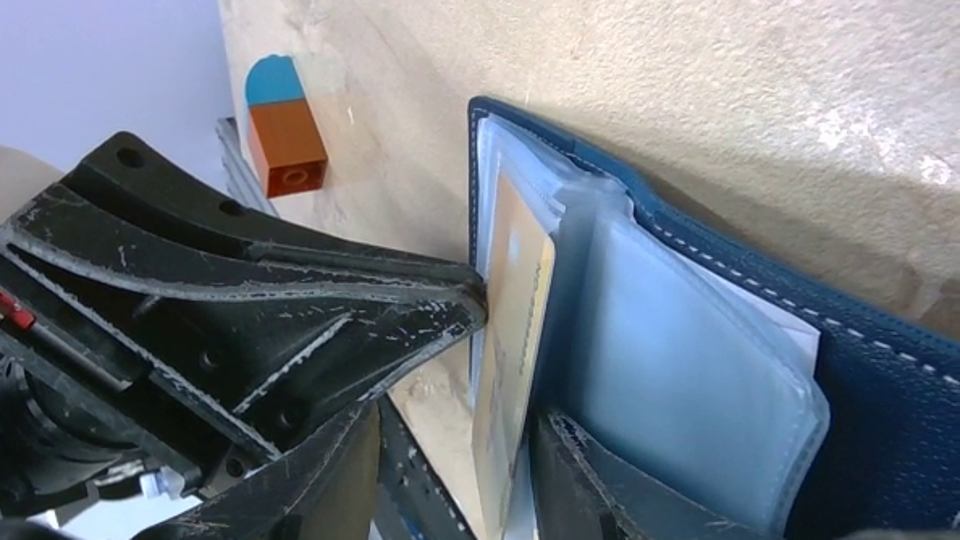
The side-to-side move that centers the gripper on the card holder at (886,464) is 2.6in right.
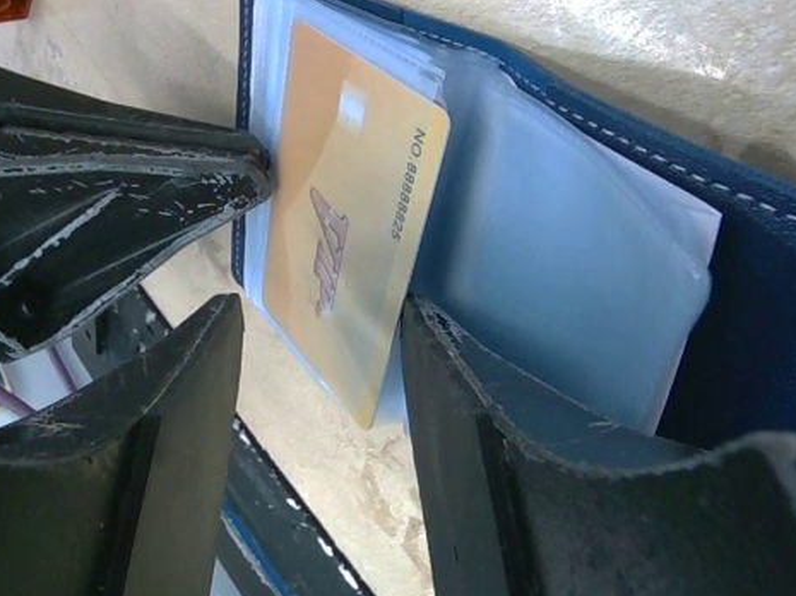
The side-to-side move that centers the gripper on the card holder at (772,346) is 2.7in right.
